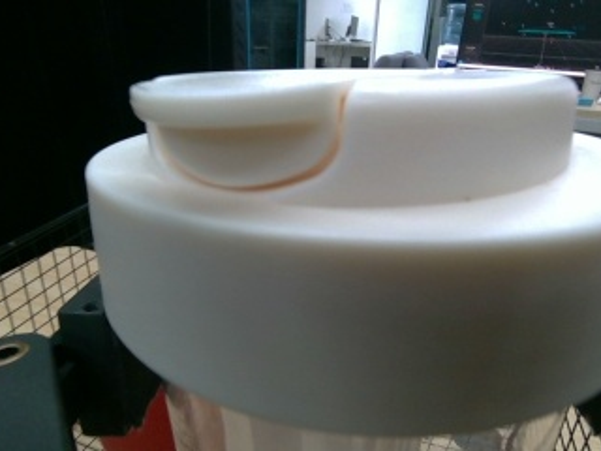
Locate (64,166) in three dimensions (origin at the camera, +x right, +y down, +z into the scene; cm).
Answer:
(-74.7, -18.8, 131.3)

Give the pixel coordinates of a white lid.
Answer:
(385, 233)

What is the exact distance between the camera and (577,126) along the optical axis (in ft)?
3.978

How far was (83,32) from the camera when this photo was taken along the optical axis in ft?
4.035

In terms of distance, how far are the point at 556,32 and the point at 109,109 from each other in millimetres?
1607

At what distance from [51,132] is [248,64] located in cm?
64.0

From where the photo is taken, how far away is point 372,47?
400.0cm

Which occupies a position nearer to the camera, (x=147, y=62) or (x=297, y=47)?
(x=147, y=62)

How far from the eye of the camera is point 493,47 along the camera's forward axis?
1.551m

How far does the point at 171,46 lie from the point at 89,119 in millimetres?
356

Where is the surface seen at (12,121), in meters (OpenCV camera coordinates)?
(-0.787, -0.285, 1.131)

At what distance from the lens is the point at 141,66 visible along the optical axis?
4.222 feet

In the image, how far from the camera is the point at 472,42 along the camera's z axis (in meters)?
1.565

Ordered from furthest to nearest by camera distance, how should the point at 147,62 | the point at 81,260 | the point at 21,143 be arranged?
the point at 147,62
the point at 21,143
the point at 81,260

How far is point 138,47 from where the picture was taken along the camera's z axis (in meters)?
1.266

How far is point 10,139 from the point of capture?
1.138 metres

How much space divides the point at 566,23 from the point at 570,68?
0.527 ft

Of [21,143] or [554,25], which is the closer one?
[21,143]
